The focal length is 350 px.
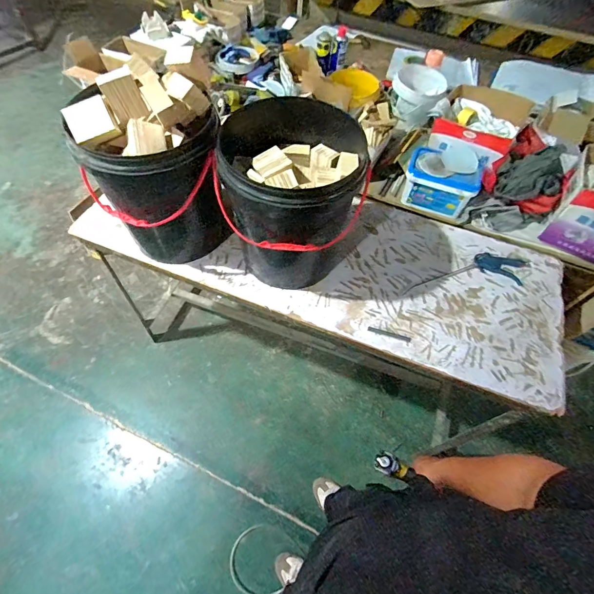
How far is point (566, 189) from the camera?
1.082 meters

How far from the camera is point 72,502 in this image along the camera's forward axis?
1.477 metres

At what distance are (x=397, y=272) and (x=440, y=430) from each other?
0.864 meters

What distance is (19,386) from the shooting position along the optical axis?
1.731 meters

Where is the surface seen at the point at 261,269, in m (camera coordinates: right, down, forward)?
(-0.102, -0.078, 0.995)

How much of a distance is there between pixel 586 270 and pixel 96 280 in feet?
7.622

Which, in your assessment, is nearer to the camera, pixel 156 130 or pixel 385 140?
pixel 156 130

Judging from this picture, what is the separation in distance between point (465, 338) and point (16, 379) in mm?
2034

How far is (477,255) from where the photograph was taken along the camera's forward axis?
1129 millimetres

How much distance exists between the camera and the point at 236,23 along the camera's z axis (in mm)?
1903

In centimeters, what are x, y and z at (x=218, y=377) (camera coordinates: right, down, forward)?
(-40.4, 41.7, 181.3)

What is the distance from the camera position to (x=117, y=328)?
1.916 metres

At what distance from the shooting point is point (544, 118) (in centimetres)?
147.8

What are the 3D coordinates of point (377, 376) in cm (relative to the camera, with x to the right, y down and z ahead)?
(37.9, 37.6, 165.6)

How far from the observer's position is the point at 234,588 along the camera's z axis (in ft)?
4.365

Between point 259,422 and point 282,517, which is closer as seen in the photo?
point 282,517

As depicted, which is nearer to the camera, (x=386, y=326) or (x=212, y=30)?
(x=386, y=326)

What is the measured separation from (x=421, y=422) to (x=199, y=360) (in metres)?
1.144

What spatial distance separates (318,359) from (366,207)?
864 millimetres

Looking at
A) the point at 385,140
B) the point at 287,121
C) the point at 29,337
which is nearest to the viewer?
the point at 287,121

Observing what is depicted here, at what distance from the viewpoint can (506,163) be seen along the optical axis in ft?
3.824

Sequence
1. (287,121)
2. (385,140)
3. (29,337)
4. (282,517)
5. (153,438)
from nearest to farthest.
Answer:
(287,121)
(385,140)
(282,517)
(153,438)
(29,337)

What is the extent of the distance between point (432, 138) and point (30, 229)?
2371 mm
